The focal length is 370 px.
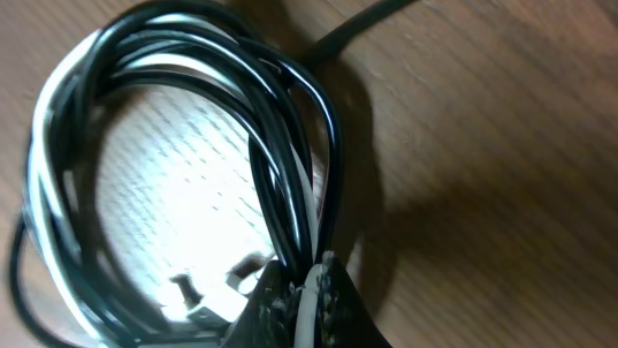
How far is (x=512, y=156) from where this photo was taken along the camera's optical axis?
0.10m

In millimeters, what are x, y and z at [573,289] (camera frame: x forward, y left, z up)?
(104, -72, -31)

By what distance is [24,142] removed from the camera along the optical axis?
14.0 centimetres

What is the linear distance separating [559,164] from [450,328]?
0.06 metres

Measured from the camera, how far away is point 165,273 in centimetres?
13.5

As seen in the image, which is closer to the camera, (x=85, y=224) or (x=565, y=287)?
(x=565, y=287)

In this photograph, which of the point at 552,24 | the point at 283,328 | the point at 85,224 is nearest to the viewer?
the point at 283,328

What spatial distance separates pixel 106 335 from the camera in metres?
0.14

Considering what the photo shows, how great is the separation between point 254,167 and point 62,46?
0.287ft

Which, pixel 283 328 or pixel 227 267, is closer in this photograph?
pixel 283 328

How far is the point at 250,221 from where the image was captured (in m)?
0.12

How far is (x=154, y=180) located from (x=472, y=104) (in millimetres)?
104

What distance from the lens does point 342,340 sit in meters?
0.06

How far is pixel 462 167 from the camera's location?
0.343 feet

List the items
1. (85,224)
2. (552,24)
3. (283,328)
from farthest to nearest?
(85,224)
(552,24)
(283,328)

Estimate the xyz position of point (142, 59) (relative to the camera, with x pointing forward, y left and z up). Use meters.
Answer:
(0.114, 0.053, 0.036)

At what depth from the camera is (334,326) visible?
0.06 m

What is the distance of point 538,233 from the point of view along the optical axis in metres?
0.10

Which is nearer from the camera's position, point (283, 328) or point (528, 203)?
point (283, 328)

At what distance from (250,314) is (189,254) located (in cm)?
6.7

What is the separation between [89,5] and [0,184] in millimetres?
85

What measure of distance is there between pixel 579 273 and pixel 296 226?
77mm

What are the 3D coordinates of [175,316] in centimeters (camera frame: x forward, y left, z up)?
(13.6, 4.9, -5.2)
